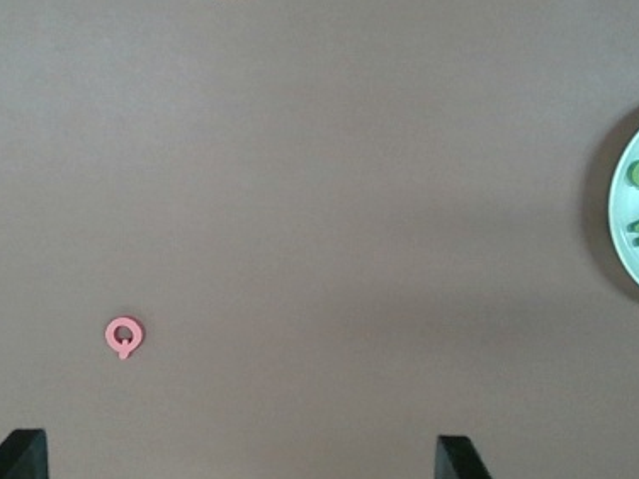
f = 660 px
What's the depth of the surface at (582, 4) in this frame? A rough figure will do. 58 cm
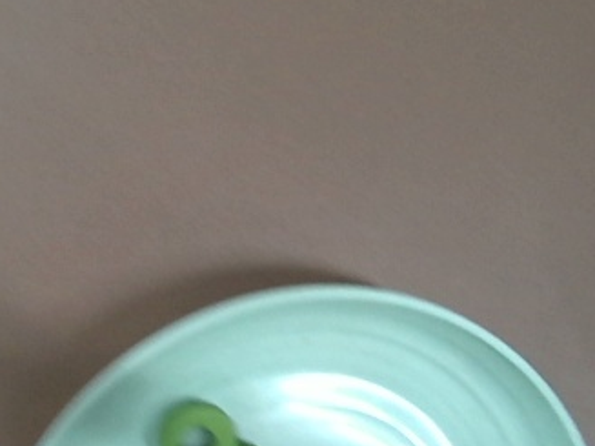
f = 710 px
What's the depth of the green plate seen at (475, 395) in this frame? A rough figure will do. 23 cm
